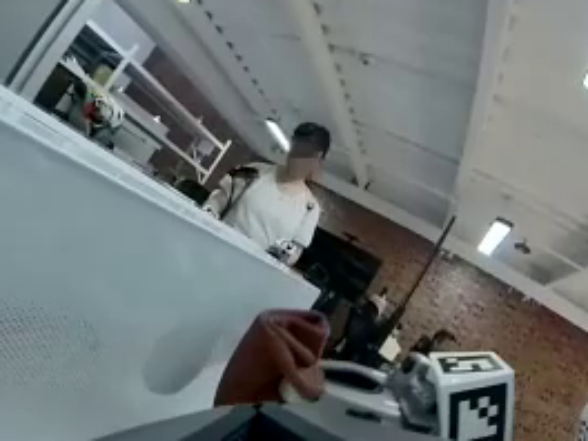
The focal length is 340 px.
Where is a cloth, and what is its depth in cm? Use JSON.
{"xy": [283, 344], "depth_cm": 25.7}
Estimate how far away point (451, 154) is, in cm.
326.7
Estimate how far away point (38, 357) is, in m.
0.134
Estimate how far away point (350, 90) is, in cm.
336.6
